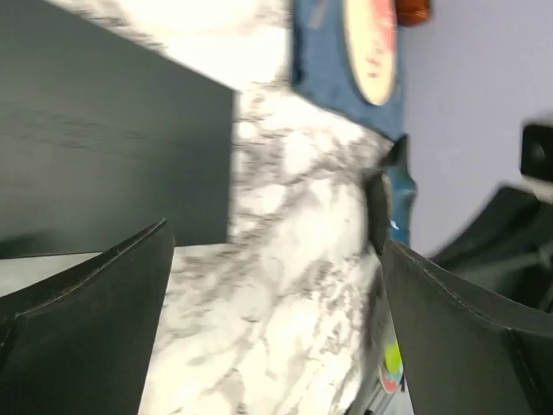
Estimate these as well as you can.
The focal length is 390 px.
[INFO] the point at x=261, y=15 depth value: 31.5cm.
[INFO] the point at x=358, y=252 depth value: 54.4cm.
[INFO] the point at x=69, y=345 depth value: 8.4cm.
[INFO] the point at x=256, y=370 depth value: 32.8cm.
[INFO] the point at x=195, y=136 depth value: 21.8cm.
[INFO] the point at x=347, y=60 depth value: 45.7cm.
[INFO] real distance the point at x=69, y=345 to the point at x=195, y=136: 15.1cm.
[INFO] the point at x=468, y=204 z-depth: 68.6cm.
